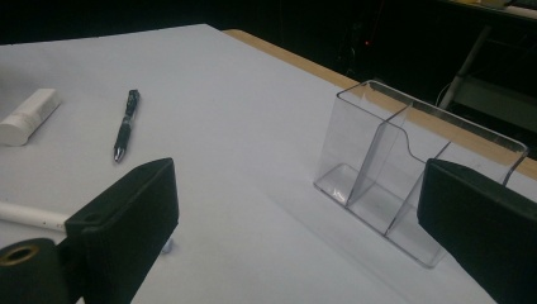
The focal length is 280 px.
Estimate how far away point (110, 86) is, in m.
0.393
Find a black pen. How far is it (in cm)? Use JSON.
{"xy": [122, 142], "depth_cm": 28.8}
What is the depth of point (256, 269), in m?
0.204
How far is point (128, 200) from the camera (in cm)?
6.4
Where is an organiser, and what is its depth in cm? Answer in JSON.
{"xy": [390, 132], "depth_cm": 19.7}
